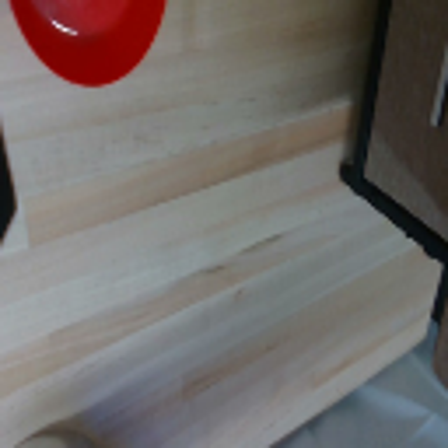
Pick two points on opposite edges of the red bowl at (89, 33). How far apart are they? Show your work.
Actual size ≈ 8.3 cm
Opposite edges: (29, 43), (148, 43)
Apparent size = 148 − 29 = 119 px
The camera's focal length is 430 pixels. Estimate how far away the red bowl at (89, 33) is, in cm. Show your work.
Distance from the camera = focal length × actual size / apparent size = 430 × 8.3 / 119 = 30.0 cm
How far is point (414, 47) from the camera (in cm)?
45.4
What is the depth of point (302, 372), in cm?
65.2
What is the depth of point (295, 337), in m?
0.616
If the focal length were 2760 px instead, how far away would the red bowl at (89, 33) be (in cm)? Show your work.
Distance from the camera = focal length × actual size / apparent size = 2760 × 8.3 / 119 = 192.5 cm
